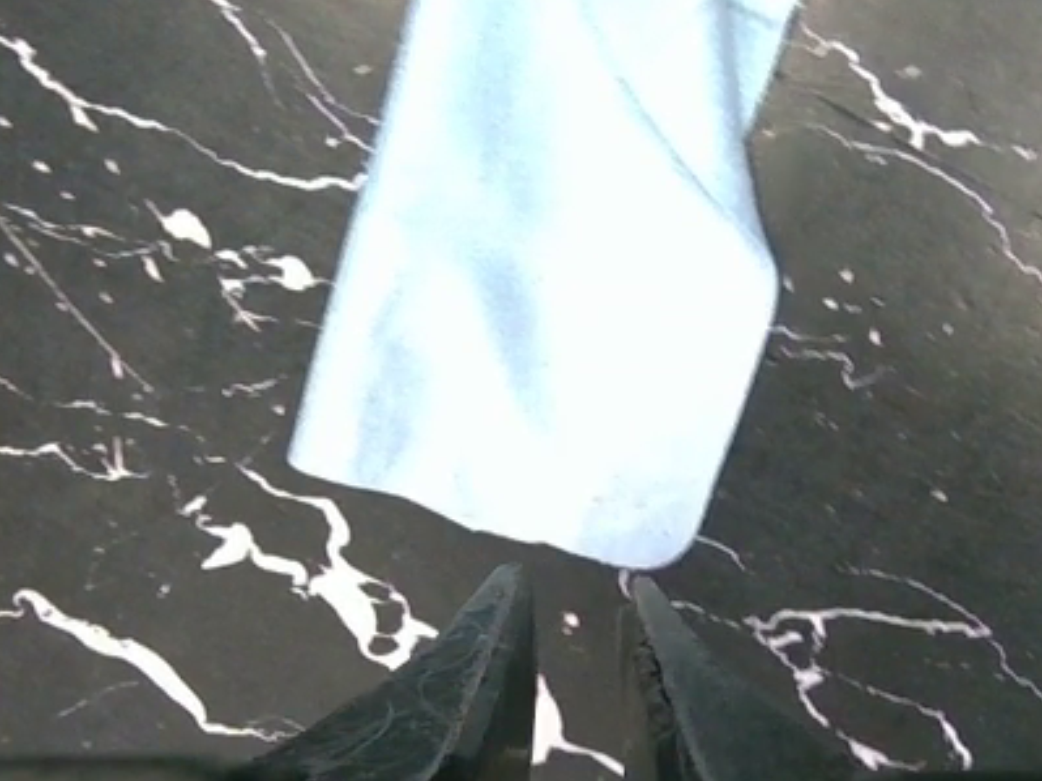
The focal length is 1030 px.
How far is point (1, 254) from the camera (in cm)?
19.7
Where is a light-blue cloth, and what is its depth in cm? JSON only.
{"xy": [549, 319], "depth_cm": 17.9}
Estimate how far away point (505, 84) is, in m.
0.170
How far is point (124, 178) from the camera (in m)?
0.188
